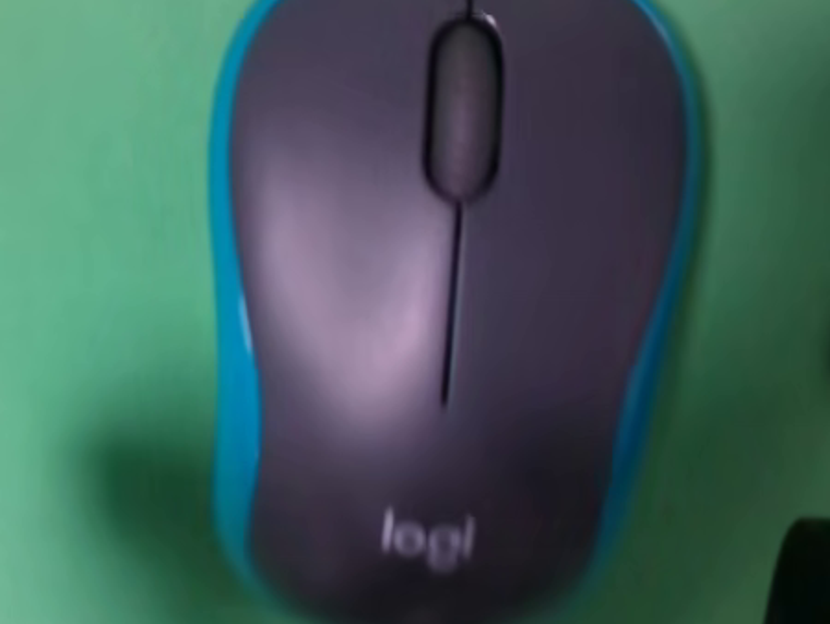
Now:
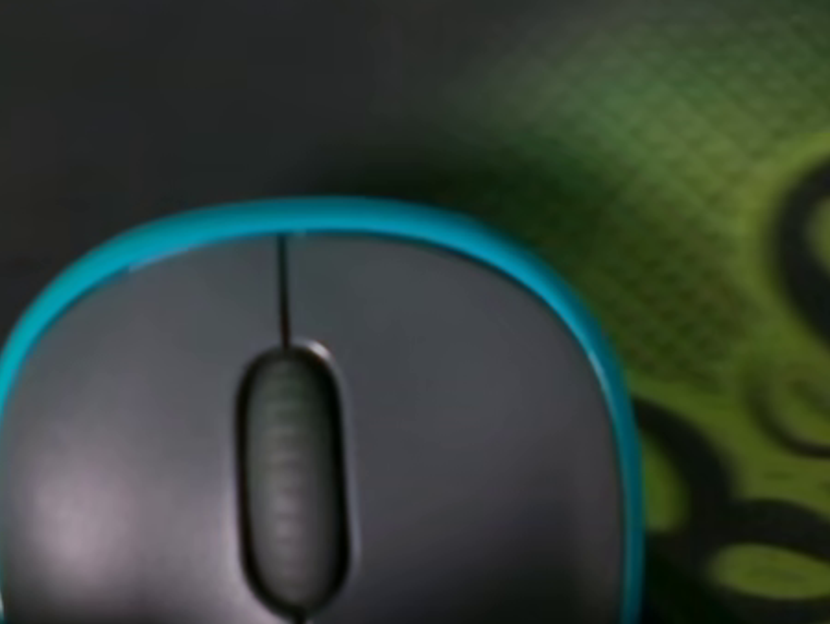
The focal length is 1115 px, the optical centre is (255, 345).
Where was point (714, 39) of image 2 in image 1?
out of view
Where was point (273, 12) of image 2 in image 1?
out of view
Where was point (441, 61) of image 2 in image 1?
out of view
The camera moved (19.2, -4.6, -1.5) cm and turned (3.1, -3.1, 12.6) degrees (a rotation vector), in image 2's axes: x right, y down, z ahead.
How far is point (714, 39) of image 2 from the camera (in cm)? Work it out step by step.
Match in image 1: out of view, so can't triangulate
Estimated depth ≈ 14.4 cm
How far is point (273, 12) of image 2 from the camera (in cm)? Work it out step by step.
Match in image 1: out of view, so can't triangulate
Estimated depth ≈ 14.4 cm
